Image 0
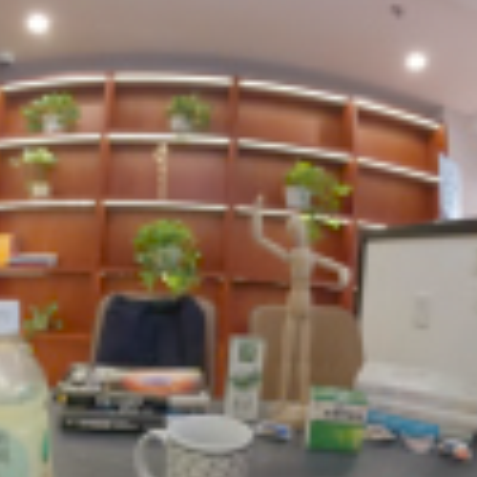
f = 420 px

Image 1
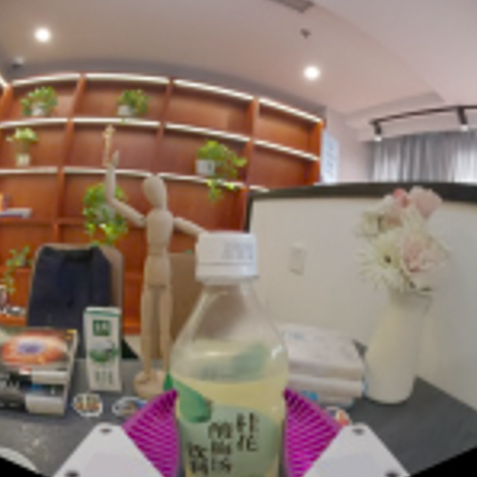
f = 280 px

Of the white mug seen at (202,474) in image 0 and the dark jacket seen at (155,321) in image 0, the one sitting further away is the dark jacket.
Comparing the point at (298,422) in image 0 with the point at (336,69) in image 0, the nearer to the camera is the point at (298,422) in image 0.
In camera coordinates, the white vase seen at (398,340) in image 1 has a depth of 0.39 m.
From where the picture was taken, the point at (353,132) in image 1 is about 2.83 m away.
